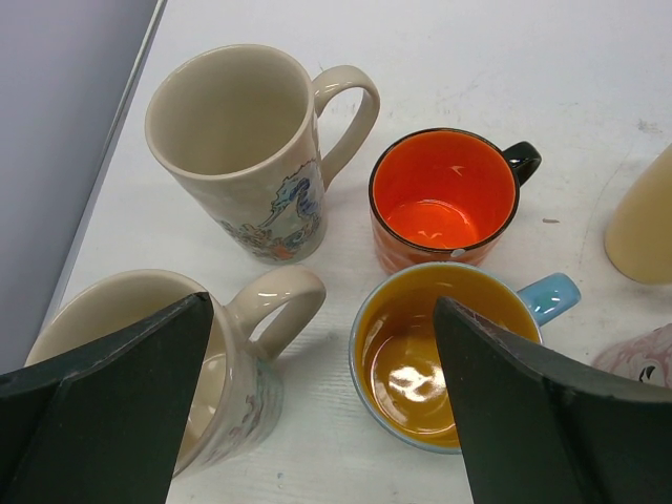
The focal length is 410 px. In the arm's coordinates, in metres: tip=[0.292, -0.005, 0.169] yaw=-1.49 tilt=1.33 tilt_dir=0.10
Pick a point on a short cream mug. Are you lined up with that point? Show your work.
Short cream mug: pixel (252, 357)
Spot straight below the gripper: (346, 376)
Gap right in the image ≈ -0.040 m
Gap up in the image ≈ -0.007 m, after correcting for the viewing angle (in raw pixels, the point is above the landing spot)
Image right, in the arm's axes = (cos(yaw), sin(yaw)) = (cos(-1.49), sin(-1.49)) = (0.081, -0.997)
Image up, in the arm's axes = (-sin(yaw), cos(yaw)) = (0.997, 0.081)
Move = gap right * image right + gap up * image up = -0.040 * (0.081, -0.997) + (-0.007) * (0.997, 0.081) = (-0.010, 0.039) m
Goal = tip + move = (0.292, -0.005) + (-0.010, 0.039) = (0.282, 0.034) m
Length of the move = sqrt((-0.010)^2 + 0.039^2) = 0.040 m
Lined up (within 0.02 m)? 0.040 >= 0.02, so no
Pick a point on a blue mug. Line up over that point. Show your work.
Blue mug: pixel (410, 357)
Spot straight below the gripper: (346, 376)
Gap right in the image ≈ 0.045 m
Gap up in the image ≈ 0.011 m
Image right, in the arm's axes = (cos(yaw), sin(yaw)) = (cos(-1.49), sin(-1.49)) = (0.081, -0.997)
Image up, in the arm's axes = (-sin(yaw), cos(yaw)) = (0.997, 0.081)
Move = gap right * image right + gap up * image up = 0.045 * (0.081, -0.997) + 0.011 * (0.997, 0.081) = (0.015, -0.044) m
Goal = tip + move = (0.292, -0.005) + (0.015, -0.044) = (0.307, -0.049) m
Length of the move = sqrt(0.015^2 + (-0.044)^2) = 0.046 m
Lined up already (within 0.02 m)? 0.046 >= 0.02, so no
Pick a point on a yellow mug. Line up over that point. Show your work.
Yellow mug: pixel (646, 227)
Spot straight below the gripper: (346, 376)
Gap right in the image ≈ 0.187 m
Gap up in the image ≈ 0.075 m
Image right, in the arm's axes = (cos(yaw), sin(yaw)) = (cos(-1.49), sin(-1.49)) = (0.081, -0.997)
Image up, in the arm's axes = (-sin(yaw), cos(yaw)) = (0.997, 0.081)
Move = gap right * image right + gap up * image up = 0.187 * (0.081, -0.997) + 0.075 * (0.997, 0.081) = (0.090, -0.180) m
Goal = tip + move = (0.292, -0.005) + (0.090, -0.180) = (0.382, -0.185) m
Length of the move = sqrt(0.090^2 + (-0.180)^2) = 0.201 m
Lined up already (within 0.02 m)? 0.201 >= 0.02, so no
